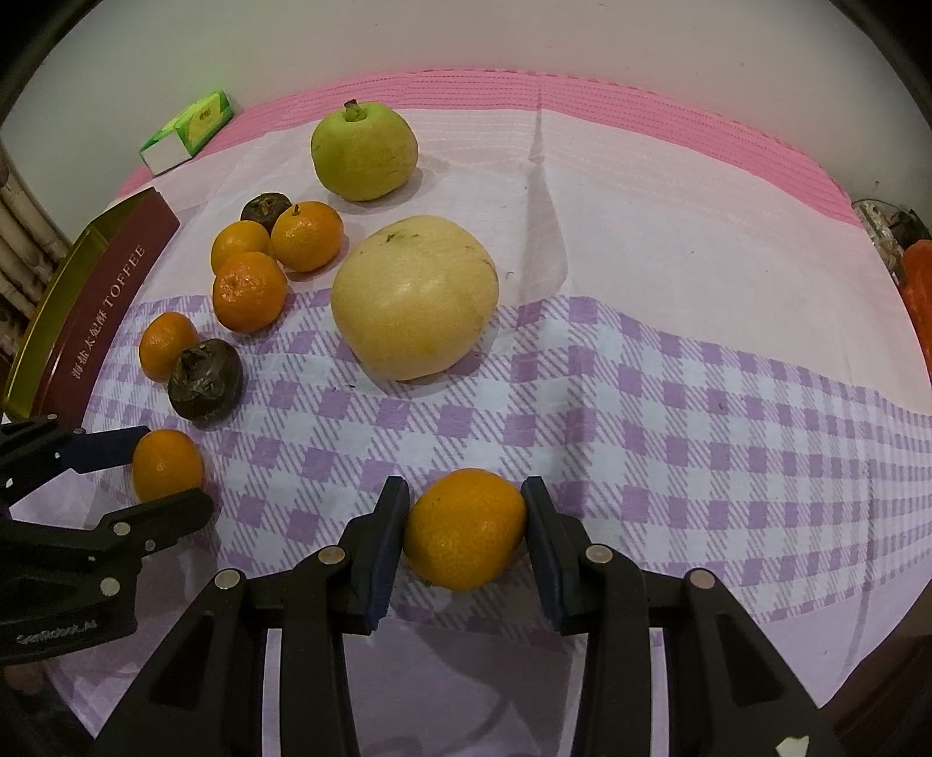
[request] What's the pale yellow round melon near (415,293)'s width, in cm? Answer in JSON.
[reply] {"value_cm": 6.1}
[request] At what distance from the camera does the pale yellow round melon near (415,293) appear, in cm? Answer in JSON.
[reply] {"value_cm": 11.2}
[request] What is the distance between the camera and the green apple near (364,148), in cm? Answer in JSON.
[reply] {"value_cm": 15.7}
